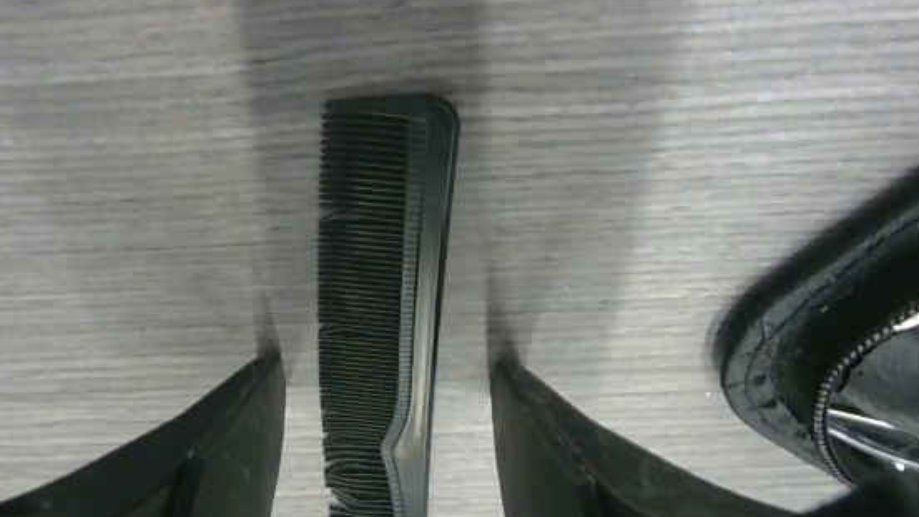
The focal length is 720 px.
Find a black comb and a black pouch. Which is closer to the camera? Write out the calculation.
Black comb: pixel (386, 135), depth ≈ 11.2 cm
Black pouch: pixel (909, 351), depth ≈ 13.4 cm
Comparison: 11.2 < 13.4
Closer to the camera: black comb
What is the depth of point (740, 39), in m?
0.102
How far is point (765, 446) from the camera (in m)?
0.165
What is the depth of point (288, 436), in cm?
16.5
